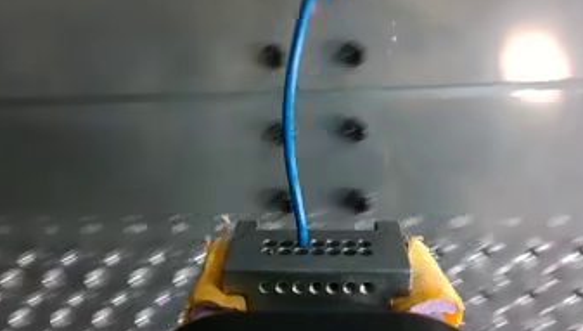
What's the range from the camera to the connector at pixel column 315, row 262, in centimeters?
Its depth is about 11.4 cm.
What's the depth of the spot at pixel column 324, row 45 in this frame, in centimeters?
That's 20.4 cm.
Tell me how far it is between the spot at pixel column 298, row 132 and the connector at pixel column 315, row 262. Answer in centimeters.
They're about 10.5 cm apart.
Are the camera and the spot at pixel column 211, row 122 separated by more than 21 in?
nope
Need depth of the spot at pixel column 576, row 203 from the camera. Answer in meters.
Depth: 0.211 m.
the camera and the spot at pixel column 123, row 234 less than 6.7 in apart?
nope
